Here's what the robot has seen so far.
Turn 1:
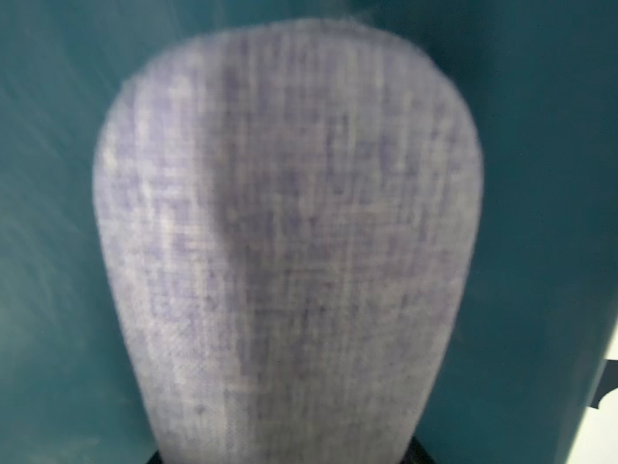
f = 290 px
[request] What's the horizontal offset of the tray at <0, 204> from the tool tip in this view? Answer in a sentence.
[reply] The arm's lateral step to align the jaws with the tray at <0, 204> is 52 mm to the left.
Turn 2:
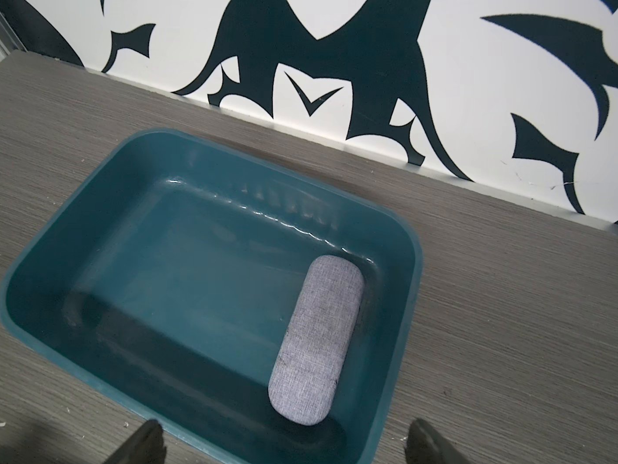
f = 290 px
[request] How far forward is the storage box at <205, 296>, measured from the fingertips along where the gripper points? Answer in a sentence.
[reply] The storage box at <205, 296> lies ahead of the gripper tips, along the gripper axis, by 216 mm.
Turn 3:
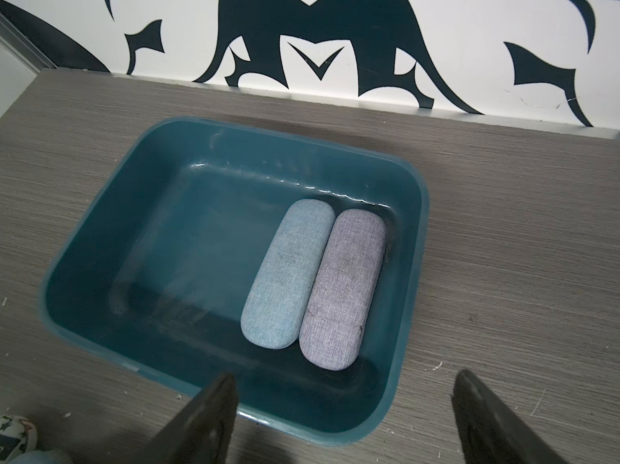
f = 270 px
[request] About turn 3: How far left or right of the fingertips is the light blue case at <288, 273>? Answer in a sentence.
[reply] I need to move sideways to line up with the light blue case at <288, 273>, and the move is 63 mm to the left.
